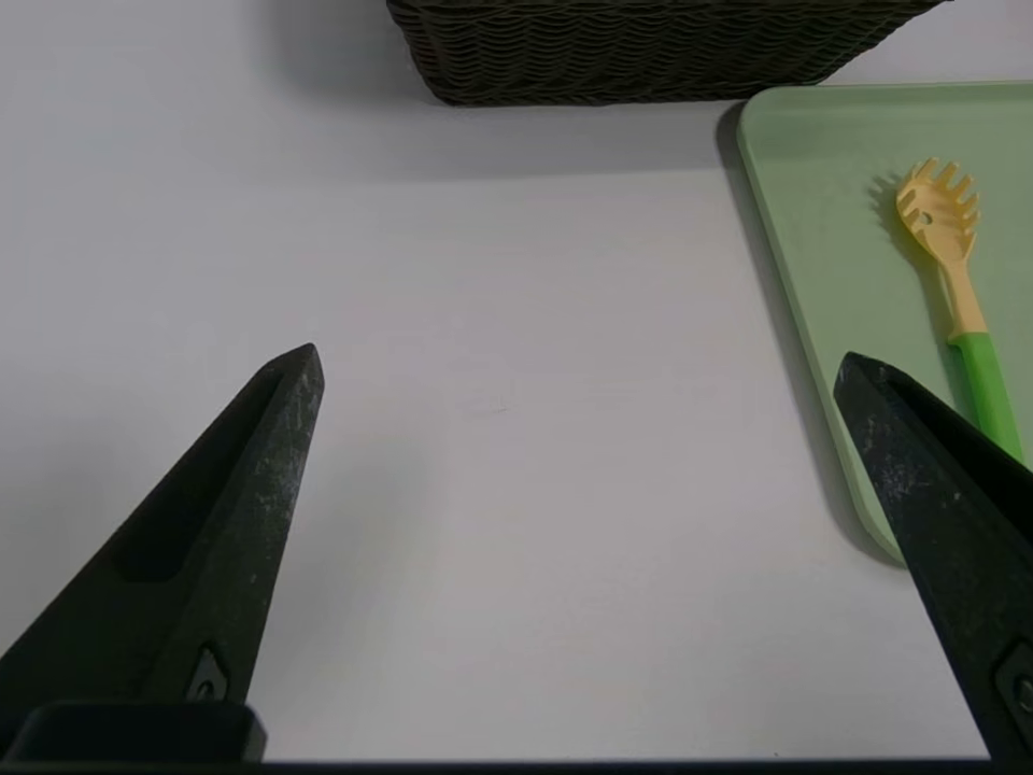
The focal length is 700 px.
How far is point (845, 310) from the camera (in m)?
0.34
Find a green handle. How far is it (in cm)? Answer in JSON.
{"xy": [976, 342], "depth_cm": 32.2}
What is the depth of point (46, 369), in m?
0.29
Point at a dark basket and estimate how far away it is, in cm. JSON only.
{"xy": [507, 52], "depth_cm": 32.7}
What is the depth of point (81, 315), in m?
0.31
